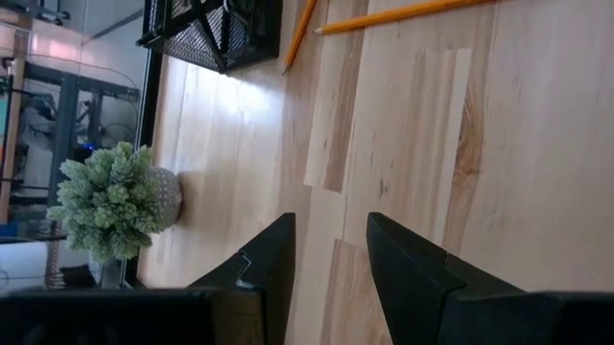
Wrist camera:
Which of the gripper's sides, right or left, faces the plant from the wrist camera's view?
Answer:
Left.
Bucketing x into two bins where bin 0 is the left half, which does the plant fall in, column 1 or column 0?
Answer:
Column 0.
